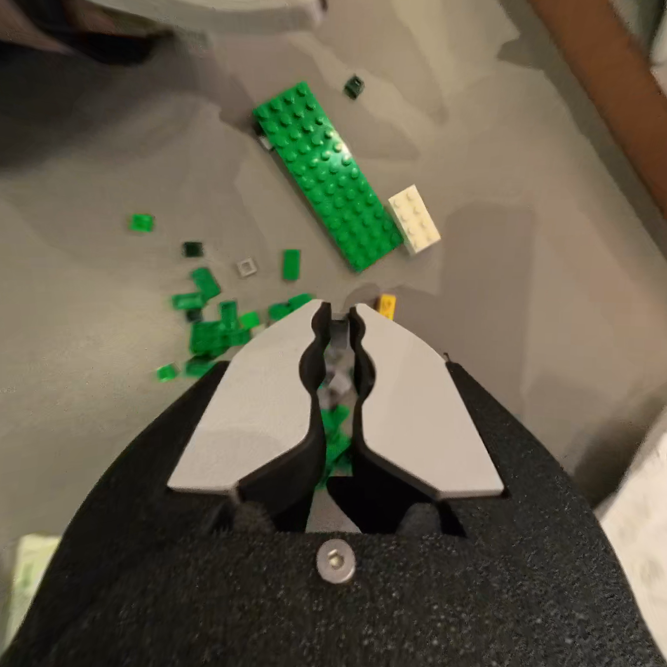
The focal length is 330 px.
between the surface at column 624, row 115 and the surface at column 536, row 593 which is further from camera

the surface at column 624, row 115

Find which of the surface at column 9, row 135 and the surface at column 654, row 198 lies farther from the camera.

the surface at column 654, row 198

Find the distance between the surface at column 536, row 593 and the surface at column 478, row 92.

about 22.2 centimetres

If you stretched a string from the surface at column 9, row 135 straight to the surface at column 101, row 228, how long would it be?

about 5.8 centimetres

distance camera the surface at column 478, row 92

about 18.1 centimetres

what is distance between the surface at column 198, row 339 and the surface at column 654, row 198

about 27.8 centimetres

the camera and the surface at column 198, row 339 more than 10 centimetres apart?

yep

